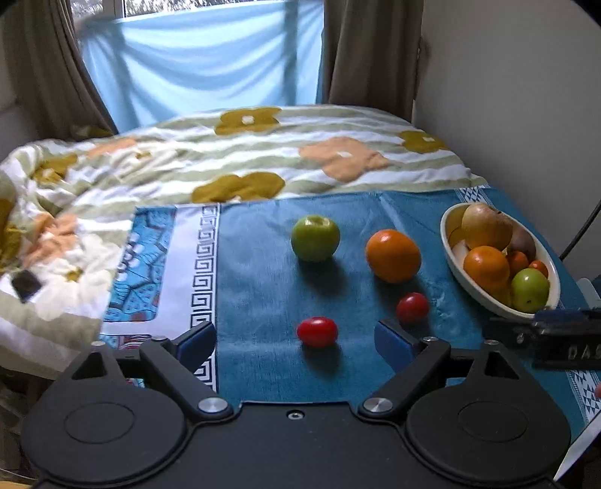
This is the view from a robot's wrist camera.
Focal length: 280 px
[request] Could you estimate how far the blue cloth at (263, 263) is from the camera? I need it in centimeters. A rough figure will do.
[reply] approx. 31 cm
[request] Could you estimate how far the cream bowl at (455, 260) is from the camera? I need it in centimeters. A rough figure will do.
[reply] approx. 27 cm
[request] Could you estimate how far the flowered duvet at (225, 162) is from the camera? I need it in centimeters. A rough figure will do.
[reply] approx. 83 cm
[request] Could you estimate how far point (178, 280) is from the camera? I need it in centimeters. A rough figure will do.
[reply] approx. 29 cm
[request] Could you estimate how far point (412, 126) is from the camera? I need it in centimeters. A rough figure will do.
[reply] approx. 112 cm
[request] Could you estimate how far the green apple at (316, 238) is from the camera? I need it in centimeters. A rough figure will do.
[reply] approx. 28 cm
